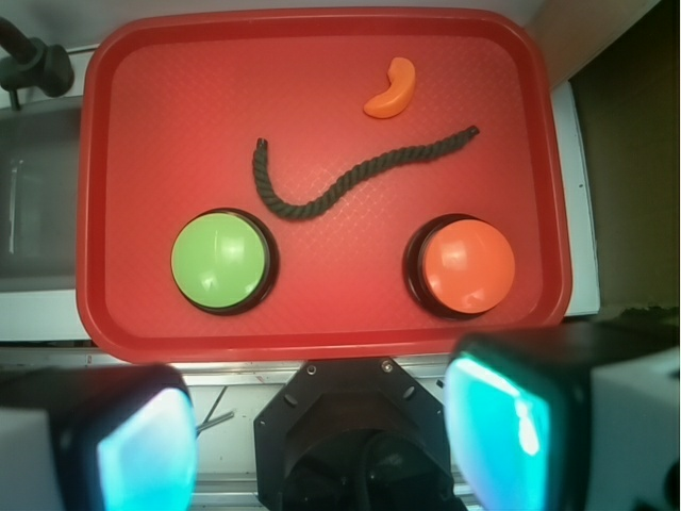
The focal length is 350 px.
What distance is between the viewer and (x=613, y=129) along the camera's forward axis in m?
0.28

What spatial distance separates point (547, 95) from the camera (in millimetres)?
302

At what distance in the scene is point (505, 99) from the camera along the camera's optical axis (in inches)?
12.31

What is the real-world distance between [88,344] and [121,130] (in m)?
0.19

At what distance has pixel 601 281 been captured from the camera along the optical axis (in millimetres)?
304

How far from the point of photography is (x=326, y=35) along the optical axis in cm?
31.5

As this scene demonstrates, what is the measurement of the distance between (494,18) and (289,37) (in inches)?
7.52

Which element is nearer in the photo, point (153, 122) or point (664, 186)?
point (664, 186)

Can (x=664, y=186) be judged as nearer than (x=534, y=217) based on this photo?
Yes

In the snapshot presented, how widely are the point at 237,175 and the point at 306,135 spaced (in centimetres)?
7.0

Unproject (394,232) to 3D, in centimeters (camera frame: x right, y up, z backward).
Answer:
(6.1, 2.4, -30.1)

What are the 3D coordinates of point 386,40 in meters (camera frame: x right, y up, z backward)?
(0.059, 0.203, -0.315)

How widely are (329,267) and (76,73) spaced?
0.31 metres

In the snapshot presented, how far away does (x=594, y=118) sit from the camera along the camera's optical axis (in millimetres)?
300

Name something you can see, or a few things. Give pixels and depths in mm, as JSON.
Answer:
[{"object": "green button", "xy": [220, 261], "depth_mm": 258}]

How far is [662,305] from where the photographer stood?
248mm

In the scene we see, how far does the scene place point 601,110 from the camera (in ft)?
0.96
